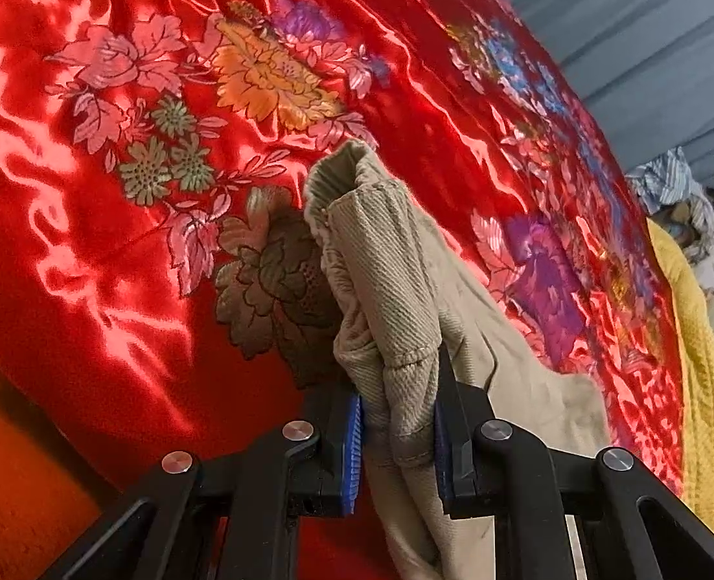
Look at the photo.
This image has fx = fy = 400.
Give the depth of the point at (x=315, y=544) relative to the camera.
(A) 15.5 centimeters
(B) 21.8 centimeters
(A)
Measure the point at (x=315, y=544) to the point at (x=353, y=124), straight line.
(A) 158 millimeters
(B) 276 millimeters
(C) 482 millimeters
(B)
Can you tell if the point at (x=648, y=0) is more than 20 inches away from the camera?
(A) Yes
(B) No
(A)
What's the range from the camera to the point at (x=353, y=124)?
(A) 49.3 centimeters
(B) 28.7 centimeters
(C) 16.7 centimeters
(B)
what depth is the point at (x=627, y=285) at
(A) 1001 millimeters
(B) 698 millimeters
(B)
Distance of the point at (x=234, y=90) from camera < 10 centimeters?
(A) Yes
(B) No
(B)
